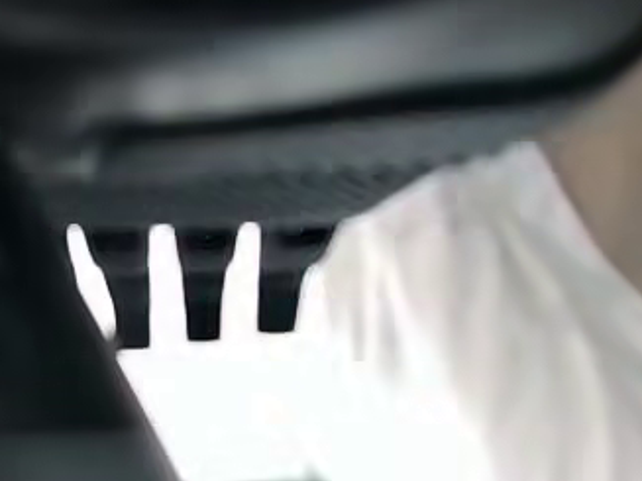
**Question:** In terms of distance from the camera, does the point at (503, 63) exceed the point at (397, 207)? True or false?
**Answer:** false

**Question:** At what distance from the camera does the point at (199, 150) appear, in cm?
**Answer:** Roughly 6.2 cm.

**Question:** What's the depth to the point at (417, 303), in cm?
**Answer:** I'd say 38.0 cm.

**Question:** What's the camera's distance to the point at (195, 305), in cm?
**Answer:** Approximately 17.4 cm.

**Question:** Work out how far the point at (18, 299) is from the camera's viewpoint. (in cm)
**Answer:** About 5.5 cm.

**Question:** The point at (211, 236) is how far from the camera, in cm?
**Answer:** It's roughly 15.8 cm from the lens.

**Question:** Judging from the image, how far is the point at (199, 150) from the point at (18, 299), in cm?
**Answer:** 2.4 cm or so.

